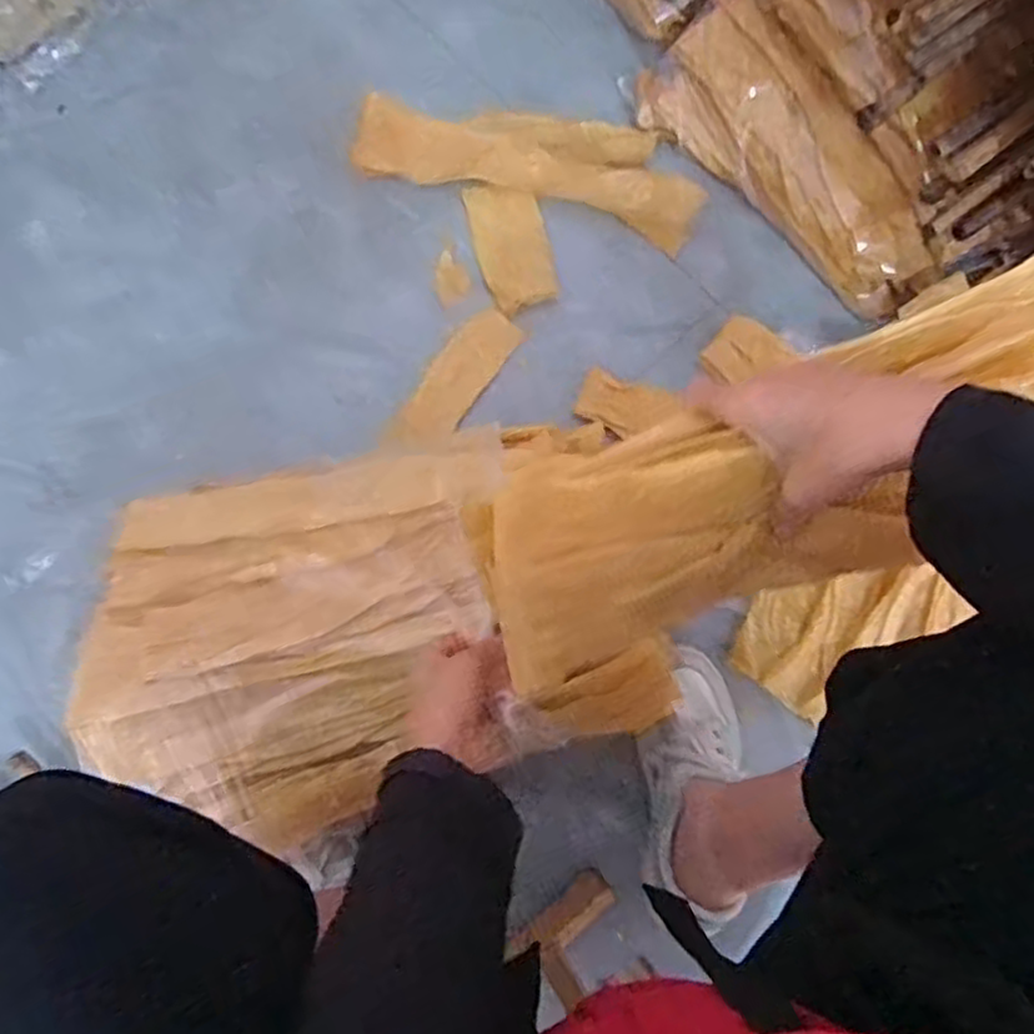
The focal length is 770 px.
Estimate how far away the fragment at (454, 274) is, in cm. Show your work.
Opposite edges: (446, 248), (446, 306)
Physical span ≈ 6.2 cm
Apparent span = 306 - 248 = 58 px
Depth = focal length × physical span / apparent span = 770 × 6.2 / 58 = 82.3 cm
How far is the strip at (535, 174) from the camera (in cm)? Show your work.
Opposite edges: (357, 128), (695, 221)
Physical span ≈ 37.2 cm
Apparent span = √((695 - 357)² + (221 - 128)²) = 351 px
Depth = focal length × physical span / apparent span = 770 × 37.2 / 351 = 81.6 cm
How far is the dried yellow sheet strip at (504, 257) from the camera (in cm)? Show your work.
Opposite edges: (478, 183), (515, 313)
Physical span ≈ 14.5 cm
Apparent span = √((515 - 478)² + (313 - 183)²) = 135 px
Depth = focal length × physical span / apparent span = 770 × 14.5 / 135 = 82.7 cm
